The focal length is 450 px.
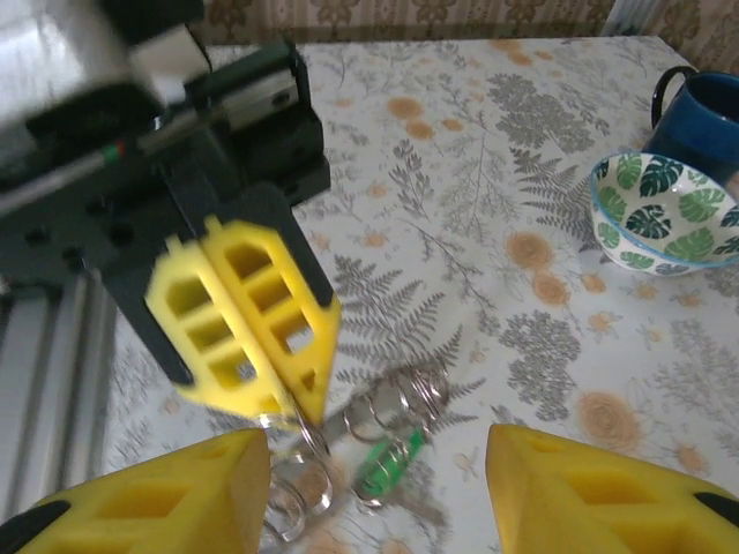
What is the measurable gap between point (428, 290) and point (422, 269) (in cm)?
2.0

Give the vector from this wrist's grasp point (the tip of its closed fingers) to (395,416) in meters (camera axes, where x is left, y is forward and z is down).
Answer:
(-0.013, 0.191, 0.052)

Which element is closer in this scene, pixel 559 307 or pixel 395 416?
pixel 395 416

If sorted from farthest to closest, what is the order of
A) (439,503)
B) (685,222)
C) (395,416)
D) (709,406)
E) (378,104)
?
(378,104)
(685,222)
(709,406)
(395,416)
(439,503)

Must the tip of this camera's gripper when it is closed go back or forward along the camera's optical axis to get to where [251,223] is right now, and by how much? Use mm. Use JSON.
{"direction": "forward", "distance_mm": 31}

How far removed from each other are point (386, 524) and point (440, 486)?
3.8 centimetres

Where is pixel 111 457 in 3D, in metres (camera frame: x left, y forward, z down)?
(0.150, 0.256, 0.104)

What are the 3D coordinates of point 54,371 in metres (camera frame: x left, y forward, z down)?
(0.203, 0.284, 0.060)

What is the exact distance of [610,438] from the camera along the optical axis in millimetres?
289

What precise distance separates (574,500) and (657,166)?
16.10 inches

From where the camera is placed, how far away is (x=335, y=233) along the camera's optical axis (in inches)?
14.64

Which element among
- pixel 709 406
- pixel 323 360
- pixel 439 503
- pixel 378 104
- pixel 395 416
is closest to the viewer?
pixel 323 360

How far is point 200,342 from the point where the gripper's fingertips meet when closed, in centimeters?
6.1

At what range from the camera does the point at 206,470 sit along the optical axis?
2.86 inches

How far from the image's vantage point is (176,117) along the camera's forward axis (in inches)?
4.94

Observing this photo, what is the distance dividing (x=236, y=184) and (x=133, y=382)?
217 millimetres

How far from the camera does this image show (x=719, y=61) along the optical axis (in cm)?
59.4

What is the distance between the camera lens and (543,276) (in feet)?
1.197

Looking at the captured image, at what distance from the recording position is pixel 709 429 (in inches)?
11.73

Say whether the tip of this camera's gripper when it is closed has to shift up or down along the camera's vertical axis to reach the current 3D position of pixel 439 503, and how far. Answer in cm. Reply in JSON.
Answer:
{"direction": "down", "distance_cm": 9.5}

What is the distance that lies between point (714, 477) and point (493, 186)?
27.5 centimetres

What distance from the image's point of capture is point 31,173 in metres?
0.111

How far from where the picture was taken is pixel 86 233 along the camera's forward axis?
0.121 m

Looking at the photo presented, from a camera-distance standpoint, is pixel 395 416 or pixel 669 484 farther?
pixel 395 416

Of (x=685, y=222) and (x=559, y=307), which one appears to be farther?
(x=685, y=222)

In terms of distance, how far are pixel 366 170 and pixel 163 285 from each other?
1.060ft

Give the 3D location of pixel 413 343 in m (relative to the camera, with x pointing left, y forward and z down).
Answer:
(-0.029, 0.318, 0.047)
